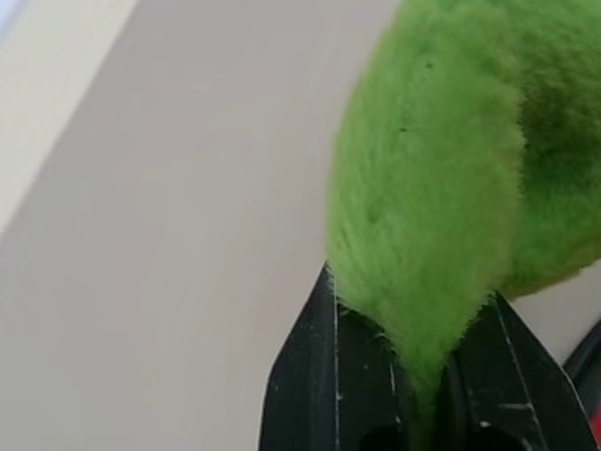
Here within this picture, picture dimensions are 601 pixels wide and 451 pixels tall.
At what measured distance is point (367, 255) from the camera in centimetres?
6.8

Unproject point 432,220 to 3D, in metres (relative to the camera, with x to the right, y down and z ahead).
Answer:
(0.014, 0.000, 0.065)

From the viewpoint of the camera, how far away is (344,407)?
0.062m

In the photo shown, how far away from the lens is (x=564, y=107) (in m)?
0.072

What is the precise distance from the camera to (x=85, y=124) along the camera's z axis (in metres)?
0.413

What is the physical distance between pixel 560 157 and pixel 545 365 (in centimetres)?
2.9

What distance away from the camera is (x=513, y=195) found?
69 mm

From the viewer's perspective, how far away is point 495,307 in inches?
2.76

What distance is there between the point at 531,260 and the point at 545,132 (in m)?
0.018

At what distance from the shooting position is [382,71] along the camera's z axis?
0.218 feet

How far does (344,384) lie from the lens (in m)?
0.063

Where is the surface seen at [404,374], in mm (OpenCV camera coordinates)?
(11, 16, 65)

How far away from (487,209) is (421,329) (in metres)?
0.015

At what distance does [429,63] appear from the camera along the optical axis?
64mm

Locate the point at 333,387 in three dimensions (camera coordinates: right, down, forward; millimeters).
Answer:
(3, 16, 63)

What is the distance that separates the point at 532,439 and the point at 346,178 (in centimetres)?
3.3
